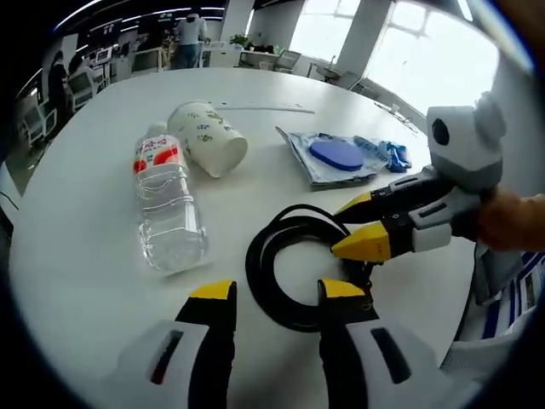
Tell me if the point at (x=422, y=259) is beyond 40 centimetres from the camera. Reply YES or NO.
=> NO
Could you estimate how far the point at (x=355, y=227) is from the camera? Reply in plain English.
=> From where the picture was taken, the point at (x=355, y=227) is about 19 centimetres away.
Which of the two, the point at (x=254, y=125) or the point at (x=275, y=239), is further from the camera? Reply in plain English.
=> Between the point at (x=275, y=239) and the point at (x=254, y=125), the one that lies farther from the camera is the point at (x=254, y=125).
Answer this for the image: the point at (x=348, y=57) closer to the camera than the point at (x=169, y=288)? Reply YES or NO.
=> NO
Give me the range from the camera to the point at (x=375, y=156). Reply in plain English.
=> The point at (x=375, y=156) has a depth from the camera of 30 centimetres.
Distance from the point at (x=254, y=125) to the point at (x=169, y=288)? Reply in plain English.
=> A straight line from the point at (x=169, y=288) to the point at (x=254, y=125) would be 28 centimetres long.
